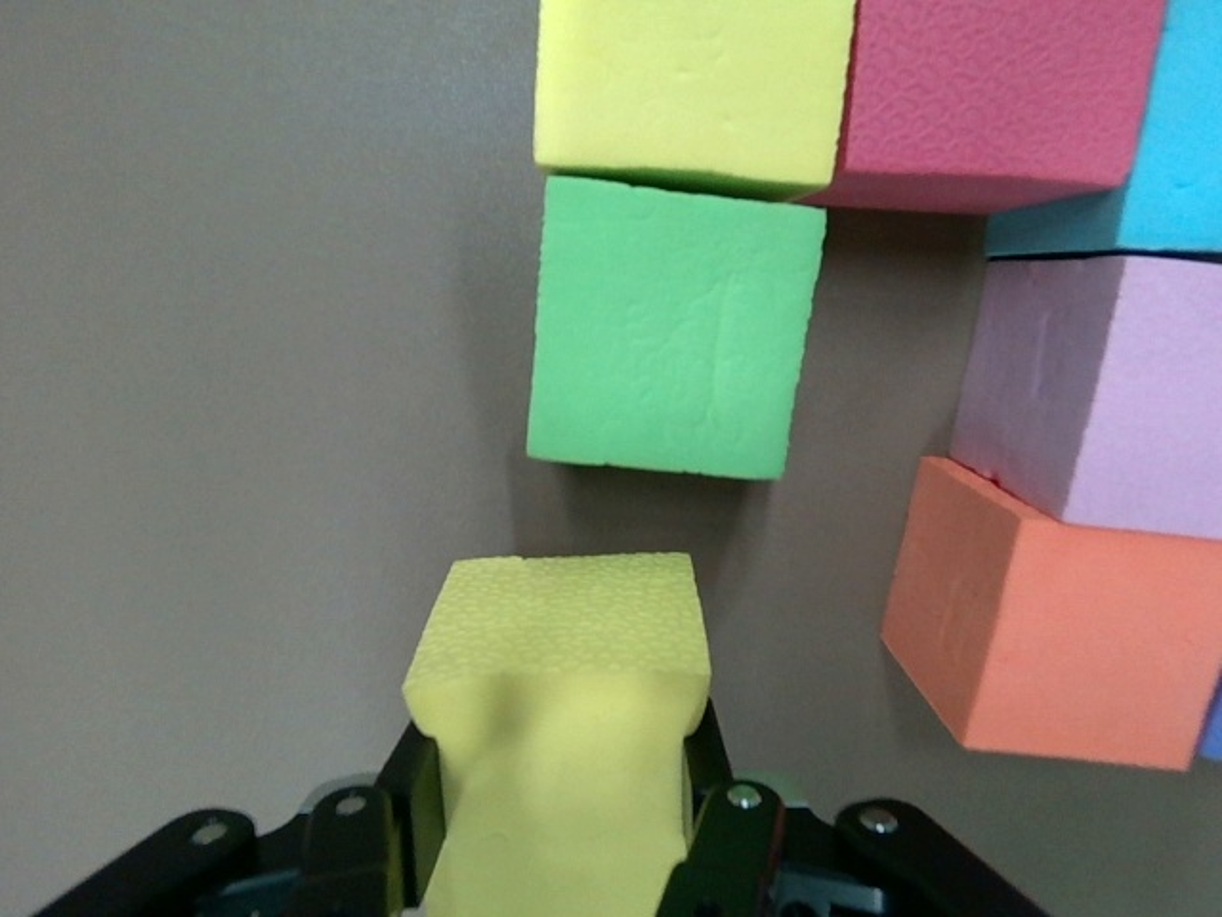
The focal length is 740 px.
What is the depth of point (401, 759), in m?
0.13
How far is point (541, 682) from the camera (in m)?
0.13
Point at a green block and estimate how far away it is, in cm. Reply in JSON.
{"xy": [676, 297], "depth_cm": 15.8}
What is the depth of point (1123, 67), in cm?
14.8
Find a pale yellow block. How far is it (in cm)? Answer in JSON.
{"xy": [680, 94], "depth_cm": 14.7}
